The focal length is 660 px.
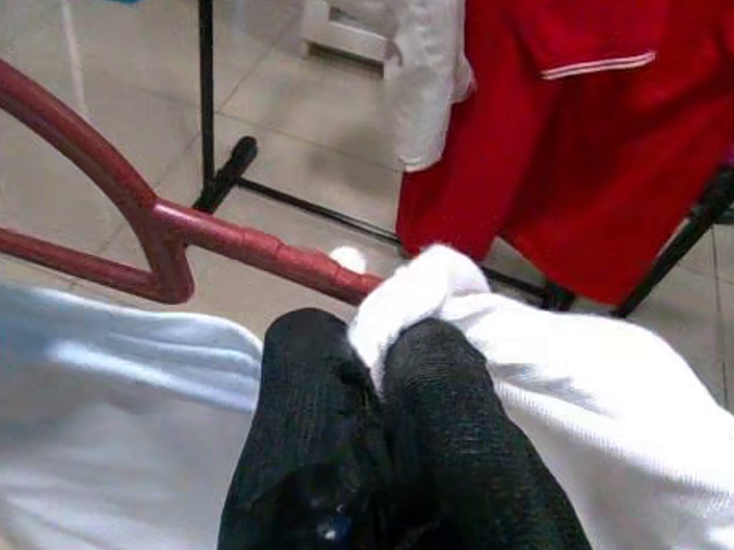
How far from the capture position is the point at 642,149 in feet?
2.535

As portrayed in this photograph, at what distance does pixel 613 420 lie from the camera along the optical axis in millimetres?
102

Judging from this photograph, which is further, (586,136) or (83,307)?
(586,136)

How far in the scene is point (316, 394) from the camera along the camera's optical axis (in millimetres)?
69

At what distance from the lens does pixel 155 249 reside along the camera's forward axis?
0.449 ft

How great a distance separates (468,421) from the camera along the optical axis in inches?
2.59

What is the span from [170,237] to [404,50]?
0.631 meters

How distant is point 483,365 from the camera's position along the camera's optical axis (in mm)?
78

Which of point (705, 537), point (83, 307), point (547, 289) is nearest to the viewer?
point (705, 537)

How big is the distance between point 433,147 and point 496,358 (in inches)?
28.33

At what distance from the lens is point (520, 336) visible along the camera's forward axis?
99 millimetres

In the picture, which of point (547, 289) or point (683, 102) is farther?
point (547, 289)

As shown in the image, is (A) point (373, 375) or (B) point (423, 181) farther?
(B) point (423, 181)

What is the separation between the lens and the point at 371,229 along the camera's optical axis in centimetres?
114.6

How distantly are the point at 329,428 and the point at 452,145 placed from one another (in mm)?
795

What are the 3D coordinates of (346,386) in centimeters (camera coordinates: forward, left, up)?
(7.2, 0.2, -1.2)

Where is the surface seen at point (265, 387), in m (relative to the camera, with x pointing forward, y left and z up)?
(0.074, 0.012, -0.013)

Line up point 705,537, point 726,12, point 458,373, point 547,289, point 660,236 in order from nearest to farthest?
1. point 458,373
2. point 705,537
3. point 726,12
4. point 660,236
5. point 547,289

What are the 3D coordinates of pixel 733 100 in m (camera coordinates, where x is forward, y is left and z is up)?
(0.682, -0.369, 0.176)

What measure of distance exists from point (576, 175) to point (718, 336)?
511 mm

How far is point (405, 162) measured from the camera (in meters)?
0.826

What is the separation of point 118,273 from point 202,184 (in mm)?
1037

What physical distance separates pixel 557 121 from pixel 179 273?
0.733m
